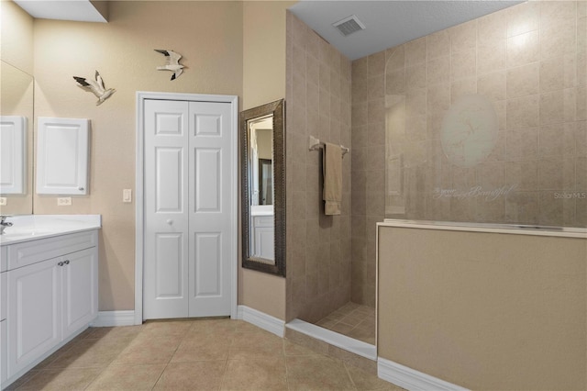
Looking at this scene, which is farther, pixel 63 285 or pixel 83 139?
pixel 83 139

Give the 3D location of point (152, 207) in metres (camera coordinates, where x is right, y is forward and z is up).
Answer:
(-1.32, 2.44, -0.12)

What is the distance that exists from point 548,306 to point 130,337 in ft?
9.16

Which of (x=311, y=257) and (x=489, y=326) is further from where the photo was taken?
(x=311, y=257)

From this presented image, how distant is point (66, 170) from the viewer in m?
2.30

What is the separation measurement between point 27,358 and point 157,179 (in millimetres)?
1476

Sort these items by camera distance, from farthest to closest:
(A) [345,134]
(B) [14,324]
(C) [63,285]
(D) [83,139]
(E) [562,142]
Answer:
(A) [345,134] → (D) [83,139] → (C) [63,285] → (B) [14,324] → (E) [562,142]

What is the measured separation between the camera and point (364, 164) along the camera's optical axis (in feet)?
9.80

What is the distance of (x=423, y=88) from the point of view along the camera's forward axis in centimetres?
157

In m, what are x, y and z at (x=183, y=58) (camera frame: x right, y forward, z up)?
(-1.04, 2.48, 1.31)

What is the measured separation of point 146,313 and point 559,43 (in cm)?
337

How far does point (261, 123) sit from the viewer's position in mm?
2389

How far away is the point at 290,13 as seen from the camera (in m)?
2.25

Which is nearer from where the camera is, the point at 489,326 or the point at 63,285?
the point at 489,326

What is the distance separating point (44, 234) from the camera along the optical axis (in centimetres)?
180

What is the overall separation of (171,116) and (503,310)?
2821 millimetres

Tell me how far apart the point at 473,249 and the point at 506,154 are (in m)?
0.51

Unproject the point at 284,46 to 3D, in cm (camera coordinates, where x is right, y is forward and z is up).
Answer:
(-7, 222, 127)

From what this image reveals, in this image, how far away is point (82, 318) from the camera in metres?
2.13

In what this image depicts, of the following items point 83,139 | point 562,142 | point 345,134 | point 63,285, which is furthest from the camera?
point 345,134

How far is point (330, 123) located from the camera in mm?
2746

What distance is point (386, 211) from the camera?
1733 mm

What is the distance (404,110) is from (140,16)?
2520mm
